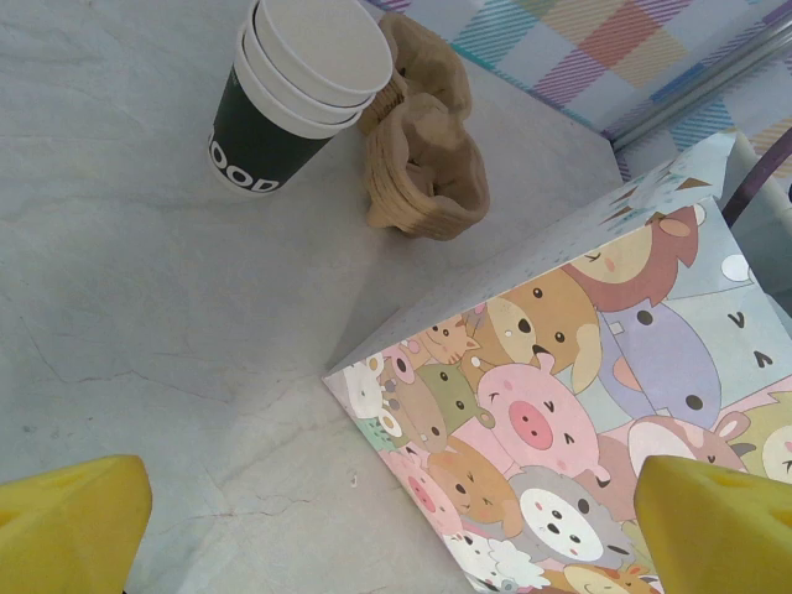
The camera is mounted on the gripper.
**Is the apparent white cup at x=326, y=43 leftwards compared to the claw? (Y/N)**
Y

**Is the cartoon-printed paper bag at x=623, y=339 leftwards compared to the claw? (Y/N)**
N

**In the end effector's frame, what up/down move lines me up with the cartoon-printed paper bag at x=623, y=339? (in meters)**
0.024 down

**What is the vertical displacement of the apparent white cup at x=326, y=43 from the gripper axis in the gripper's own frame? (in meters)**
0.082 up

